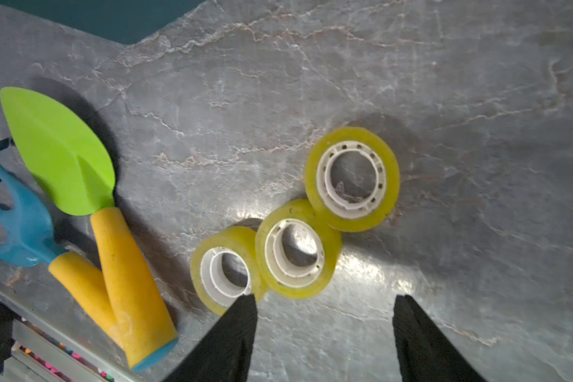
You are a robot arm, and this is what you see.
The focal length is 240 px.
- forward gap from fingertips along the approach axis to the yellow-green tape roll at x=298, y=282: 3 centimetres
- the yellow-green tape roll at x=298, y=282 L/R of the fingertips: left
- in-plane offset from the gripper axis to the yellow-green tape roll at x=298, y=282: left: 1 centimetre, then down: 2 centimetres
